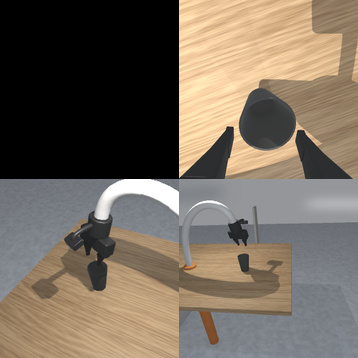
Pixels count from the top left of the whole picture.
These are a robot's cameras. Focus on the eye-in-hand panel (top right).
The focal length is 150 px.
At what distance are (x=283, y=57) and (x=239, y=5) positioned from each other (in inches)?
4.88

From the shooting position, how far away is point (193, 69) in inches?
11.15

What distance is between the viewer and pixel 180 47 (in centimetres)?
27.1

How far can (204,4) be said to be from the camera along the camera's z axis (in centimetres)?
26.2

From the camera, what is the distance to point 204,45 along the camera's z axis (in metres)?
0.277

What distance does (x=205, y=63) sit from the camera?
28.4cm

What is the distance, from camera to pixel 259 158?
1.134ft

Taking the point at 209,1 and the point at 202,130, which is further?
the point at 202,130

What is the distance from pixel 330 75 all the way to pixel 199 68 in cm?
26.5

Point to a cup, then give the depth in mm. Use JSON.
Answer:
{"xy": [266, 121], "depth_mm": 286}

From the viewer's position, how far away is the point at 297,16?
29.0 centimetres

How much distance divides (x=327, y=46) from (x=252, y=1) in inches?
6.62

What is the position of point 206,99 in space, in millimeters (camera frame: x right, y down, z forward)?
(-125, 20, 299)

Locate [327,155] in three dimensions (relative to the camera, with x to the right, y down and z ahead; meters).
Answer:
(0.137, 0.155, 0.369)

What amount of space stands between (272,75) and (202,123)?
17.4 cm

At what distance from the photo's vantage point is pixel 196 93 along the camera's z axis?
29.4cm

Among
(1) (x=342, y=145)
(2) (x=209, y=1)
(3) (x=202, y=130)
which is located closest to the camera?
(2) (x=209, y=1)
